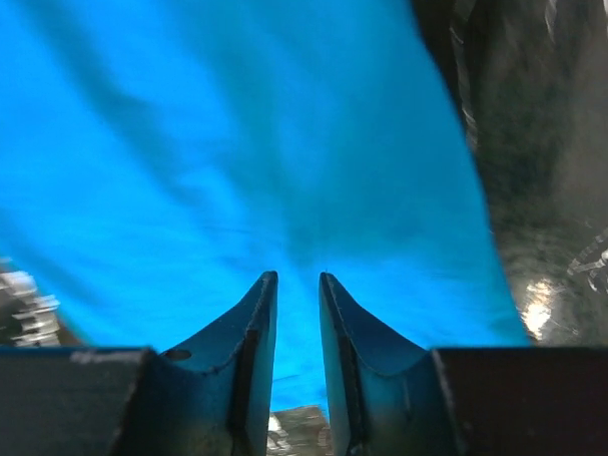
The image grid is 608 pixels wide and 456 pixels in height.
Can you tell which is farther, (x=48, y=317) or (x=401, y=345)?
(x=48, y=317)

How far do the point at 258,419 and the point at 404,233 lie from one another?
83 mm

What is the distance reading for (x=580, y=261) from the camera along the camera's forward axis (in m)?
0.144

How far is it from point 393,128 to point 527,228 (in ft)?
0.202

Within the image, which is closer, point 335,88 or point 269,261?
point 335,88

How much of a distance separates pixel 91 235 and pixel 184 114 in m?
0.081

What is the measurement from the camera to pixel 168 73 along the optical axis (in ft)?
0.420

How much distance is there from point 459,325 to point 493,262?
3.6 cm

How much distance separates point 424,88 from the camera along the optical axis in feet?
0.389

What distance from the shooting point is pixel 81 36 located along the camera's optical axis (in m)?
0.125

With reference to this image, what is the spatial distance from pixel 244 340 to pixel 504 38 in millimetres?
106

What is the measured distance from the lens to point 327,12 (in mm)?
110

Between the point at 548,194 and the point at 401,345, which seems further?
the point at 548,194

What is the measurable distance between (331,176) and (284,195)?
0.064ft

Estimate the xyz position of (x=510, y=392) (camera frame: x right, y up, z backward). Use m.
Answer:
(0.017, -0.014, -0.032)

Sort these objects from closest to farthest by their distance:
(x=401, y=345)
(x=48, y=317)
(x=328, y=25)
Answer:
(x=401, y=345) < (x=328, y=25) < (x=48, y=317)

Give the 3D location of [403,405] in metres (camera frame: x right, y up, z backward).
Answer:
(0.012, -0.022, -0.048)

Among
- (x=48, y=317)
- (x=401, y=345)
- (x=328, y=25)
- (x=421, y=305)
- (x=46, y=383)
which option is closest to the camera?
(x=46, y=383)

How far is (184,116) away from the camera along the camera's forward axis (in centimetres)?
13.6

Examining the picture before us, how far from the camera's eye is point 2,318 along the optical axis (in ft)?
0.781

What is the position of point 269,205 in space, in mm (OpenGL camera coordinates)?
(-13, 8, -152)

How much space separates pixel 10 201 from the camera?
17.4 cm

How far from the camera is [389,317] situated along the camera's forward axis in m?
0.176
